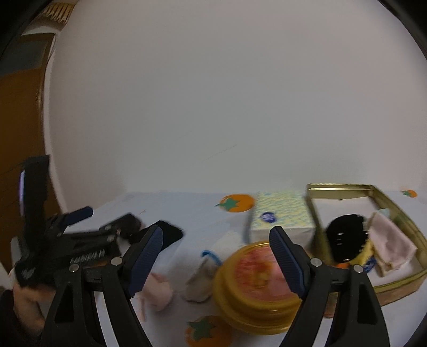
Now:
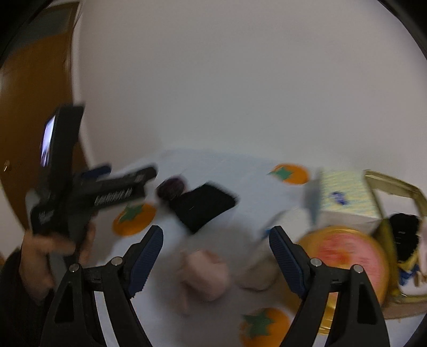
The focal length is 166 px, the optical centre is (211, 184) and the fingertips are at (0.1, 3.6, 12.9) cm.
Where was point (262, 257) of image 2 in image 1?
[199, 274]
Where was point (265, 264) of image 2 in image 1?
[201, 279]
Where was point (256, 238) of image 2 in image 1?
[198, 260]
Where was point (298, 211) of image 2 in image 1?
[233, 233]
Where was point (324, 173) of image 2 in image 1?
[260, 197]
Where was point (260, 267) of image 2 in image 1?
[198, 284]
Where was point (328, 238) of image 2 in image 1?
[249, 252]
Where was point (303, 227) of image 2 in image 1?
[236, 246]
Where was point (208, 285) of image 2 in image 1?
[156, 299]
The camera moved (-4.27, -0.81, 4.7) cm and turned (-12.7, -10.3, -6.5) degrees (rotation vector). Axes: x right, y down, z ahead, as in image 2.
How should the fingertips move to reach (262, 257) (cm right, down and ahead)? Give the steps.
Match in image 1: (199, 274)
Lens distortion: too large to triangulate
Depth by eye ≈ 15.2 cm
Right of the camera ≈ 5.2 cm
Down from the camera ≈ 7.5 cm
From the fingertips = (right, down, depth) − fingertips = (5.2, 7.5, 15.2) − (0.1, 3.6, 12.9) = (5.1, 3.9, 2.3) cm
Between the fingers? no
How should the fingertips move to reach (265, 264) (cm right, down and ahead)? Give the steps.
Match in image 1: (201, 279)
Lens distortion: too large to triangulate
Depth by eye ≈ 14.5 cm
Right of the camera ≈ 5.3 cm
Down from the camera ≈ 7.9 cm
From the fingertips = (right, down, depth) − fingertips = (5.3, 7.9, 14.5) − (0.1, 3.6, 12.9) = (5.2, 4.3, 1.6) cm
Between the fingers? no
